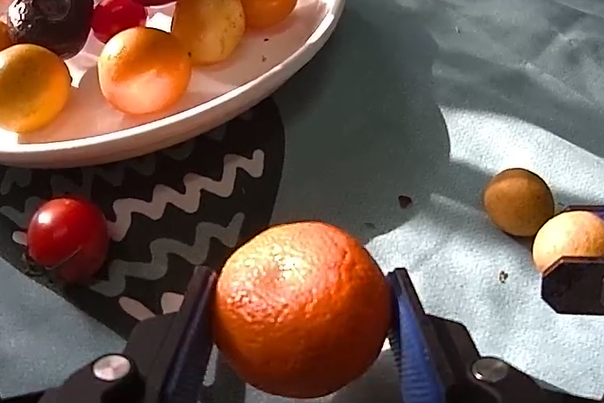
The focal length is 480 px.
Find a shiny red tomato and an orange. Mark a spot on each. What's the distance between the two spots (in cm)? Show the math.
Shiny red tomato: at (115, 12), depth ≈ 22.3 cm
Orange: at (301, 300), depth ≈ 9.9 cm
Gap in the image plane ≈ 14.0 cm
Depth gap = 22.3 - 9.9 = 12.4 cm
Straight-line distance = √(gap in the image plane² + depth gap²) = √(14.0² + 12.4²) = 18.7 cm
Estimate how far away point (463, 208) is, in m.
0.185
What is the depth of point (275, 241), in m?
0.114
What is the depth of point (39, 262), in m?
0.139
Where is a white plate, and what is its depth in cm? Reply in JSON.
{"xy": [137, 135], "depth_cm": 15.7}
